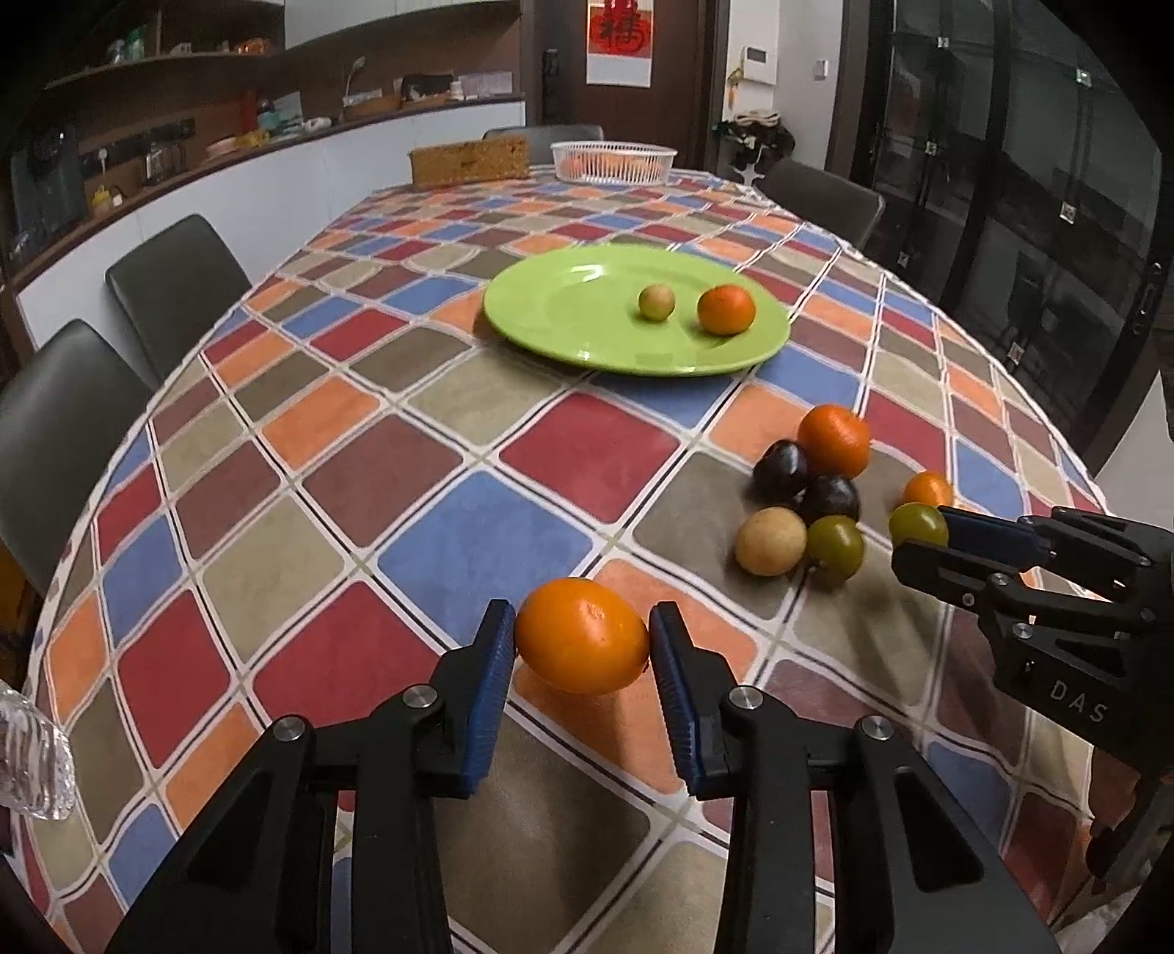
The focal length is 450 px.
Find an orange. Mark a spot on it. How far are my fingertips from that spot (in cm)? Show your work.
Where the fingertips would meet: at (581, 616), depth ≈ 13.1 cm
Orange: at (577, 630), depth ≈ 10.7 cm
Forward = object depth - fingertip depth = 10.7 - 13.1 = -2.4 cm
Right of the fingertips ≈ -0.1 cm
Down from the fingertips ≈ -0.3 cm
Distance = √(forward² + right² + down²) = √((-2.4)² + (-0.1)² + (-0.3)²) = 2.4 cm
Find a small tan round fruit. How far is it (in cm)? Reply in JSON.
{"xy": [772, 538], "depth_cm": 15.8}
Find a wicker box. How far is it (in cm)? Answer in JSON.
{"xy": [483, 160], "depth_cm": 73.4}
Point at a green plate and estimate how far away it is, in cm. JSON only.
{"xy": [569, 303], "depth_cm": 31.5}
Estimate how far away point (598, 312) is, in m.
0.306
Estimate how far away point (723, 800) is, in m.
0.116
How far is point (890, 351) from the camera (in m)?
0.316
